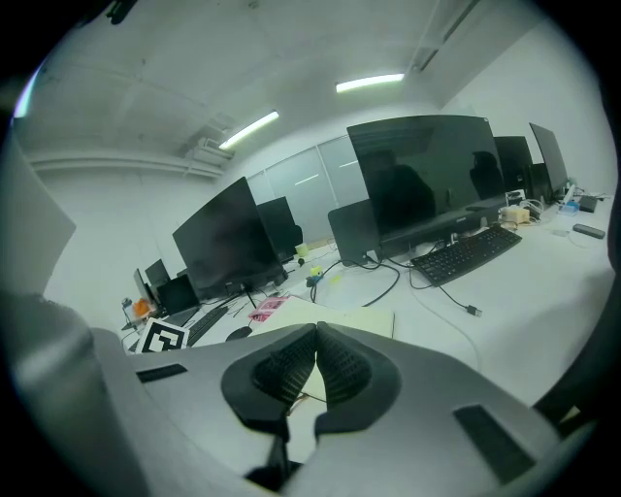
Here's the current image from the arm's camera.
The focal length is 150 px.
Prompt: Given the point at column 386, row 147 and the point at column 265, row 182, return the one closer to the camera.
Response: the point at column 386, row 147

Prompt: Along the viewing direction, how far away is the point at column 275, row 141? I need it in feet.
Response: 9.6 feet

Prompt: What's the distance from my viewpoint to the point at column 291, row 167? I need it in feet.
Response: 10.1 feet

Prompt: Depth estimate for the point at column 259, row 318, please. I need it in feet.
Response: 1.5 feet

Prompt: Work out whether the point at column 299, row 198 or the point at column 229, row 310 is the more distant one.
Response: the point at column 299, row 198

Prompt: Taking depth into account, what's the distance between the point at column 229, row 310 and the point at column 259, row 318? I need it in feet.
Response: 0.9 feet

Prompt: Work out how far the point at column 299, row 198 is from the point at column 275, row 141. I need it in feet.
Response: 5.0 feet

